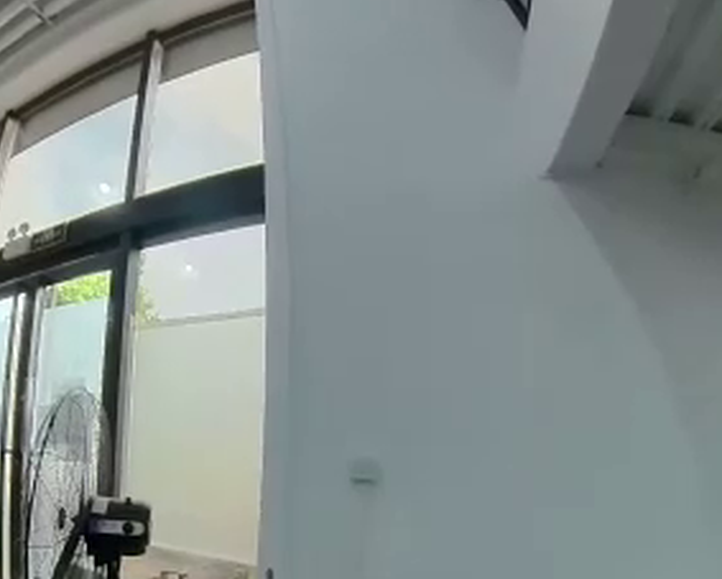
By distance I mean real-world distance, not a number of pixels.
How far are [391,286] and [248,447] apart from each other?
2.960 feet

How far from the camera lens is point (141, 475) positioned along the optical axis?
1.543m

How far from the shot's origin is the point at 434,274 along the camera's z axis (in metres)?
1.535

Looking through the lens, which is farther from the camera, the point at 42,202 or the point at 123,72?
the point at 123,72

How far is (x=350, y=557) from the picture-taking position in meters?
1.149

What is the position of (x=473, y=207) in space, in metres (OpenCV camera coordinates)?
(0.425, -0.311, 1.634)

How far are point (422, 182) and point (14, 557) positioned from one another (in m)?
2.992

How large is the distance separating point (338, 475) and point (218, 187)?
1560mm

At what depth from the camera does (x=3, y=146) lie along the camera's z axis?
8.549 ft

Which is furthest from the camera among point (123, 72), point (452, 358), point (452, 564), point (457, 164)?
point (123, 72)

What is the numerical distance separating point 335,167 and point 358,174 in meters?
0.106

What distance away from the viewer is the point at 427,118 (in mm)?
1813

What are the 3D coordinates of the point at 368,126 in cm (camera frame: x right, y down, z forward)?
(6.2, -70.3, 182.0)

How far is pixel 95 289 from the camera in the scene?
1.971 meters

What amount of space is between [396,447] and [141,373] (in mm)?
1341

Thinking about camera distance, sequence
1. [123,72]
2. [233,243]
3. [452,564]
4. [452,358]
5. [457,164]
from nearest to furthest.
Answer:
[452,564], [452,358], [457,164], [233,243], [123,72]

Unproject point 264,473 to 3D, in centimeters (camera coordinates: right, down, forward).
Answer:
(-31.5, 65.0, 127.2)

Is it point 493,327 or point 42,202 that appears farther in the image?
point 42,202

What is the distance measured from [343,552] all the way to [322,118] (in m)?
1.792

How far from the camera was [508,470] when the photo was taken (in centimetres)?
126.0

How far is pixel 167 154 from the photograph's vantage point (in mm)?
2272

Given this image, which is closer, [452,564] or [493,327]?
[452,564]

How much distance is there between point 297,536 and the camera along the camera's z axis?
1.179m
